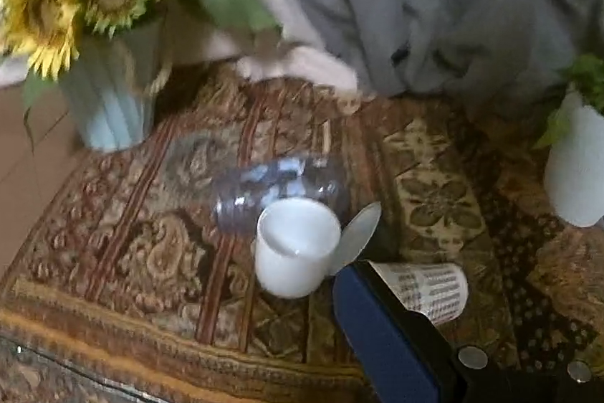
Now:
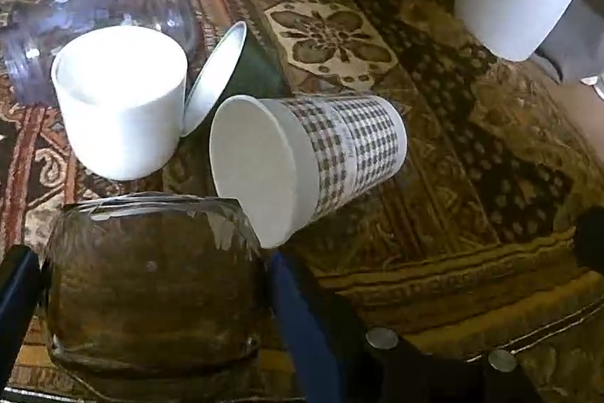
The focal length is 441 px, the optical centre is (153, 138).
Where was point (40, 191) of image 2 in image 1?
[229, 295]
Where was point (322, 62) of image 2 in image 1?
[429, 225]
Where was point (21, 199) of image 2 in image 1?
[216, 298]
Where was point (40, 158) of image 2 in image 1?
[231, 273]
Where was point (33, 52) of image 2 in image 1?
[239, 200]
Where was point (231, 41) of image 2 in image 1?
[369, 215]
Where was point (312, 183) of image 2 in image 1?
hidden
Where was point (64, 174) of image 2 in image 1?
[246, 287]
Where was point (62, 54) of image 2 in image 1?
[264, 216]
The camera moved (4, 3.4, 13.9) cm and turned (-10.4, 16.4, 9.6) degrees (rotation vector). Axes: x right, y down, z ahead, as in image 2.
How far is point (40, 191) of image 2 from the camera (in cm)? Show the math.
Same point in image 1: (229, 295)
Lens distortion: too large to triangulate
Estimated depth ≈ 24.4 cm
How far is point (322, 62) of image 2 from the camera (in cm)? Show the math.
Same point in image 1: (429, 225)
Lens distortion: too large to triangulate
Estimated depth ≈ 32.5 cm
